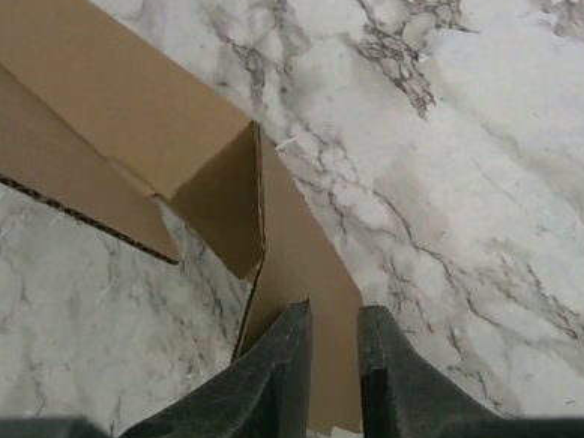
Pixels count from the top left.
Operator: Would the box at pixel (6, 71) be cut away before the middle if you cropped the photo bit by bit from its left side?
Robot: Yes.
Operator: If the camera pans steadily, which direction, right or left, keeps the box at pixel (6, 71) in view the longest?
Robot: Left.
